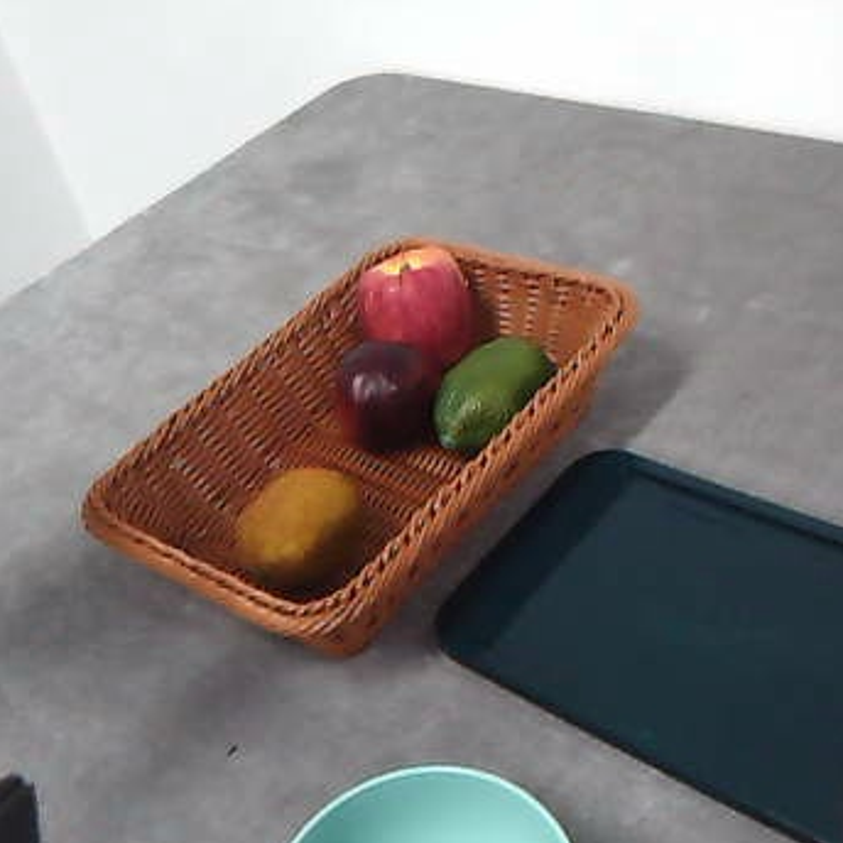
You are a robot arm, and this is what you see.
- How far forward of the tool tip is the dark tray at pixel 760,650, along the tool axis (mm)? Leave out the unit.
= 351
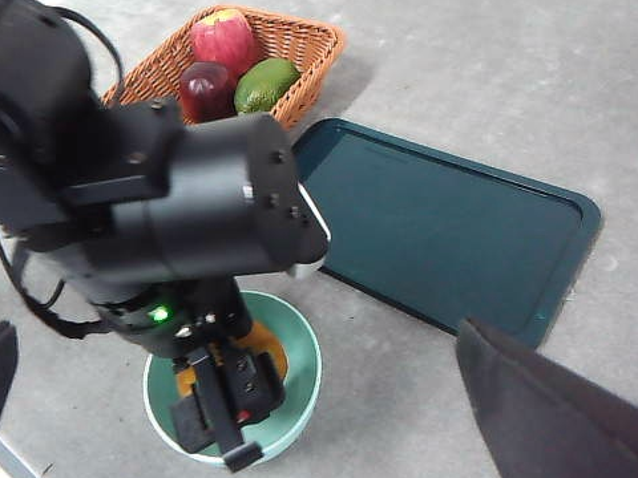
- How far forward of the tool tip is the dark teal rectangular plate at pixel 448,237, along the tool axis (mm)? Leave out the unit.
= 339
